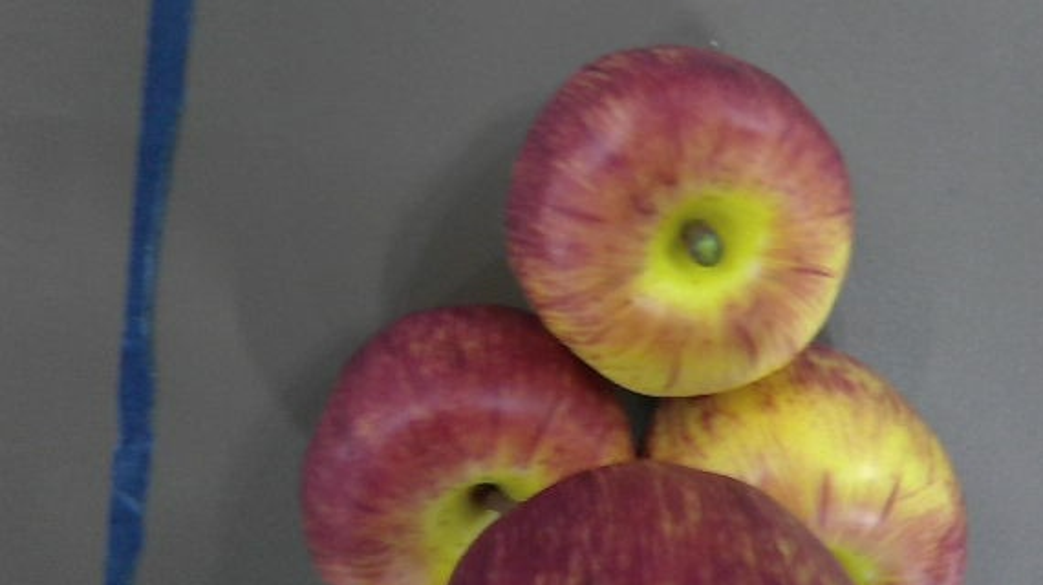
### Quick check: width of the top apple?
about 6.7 cm

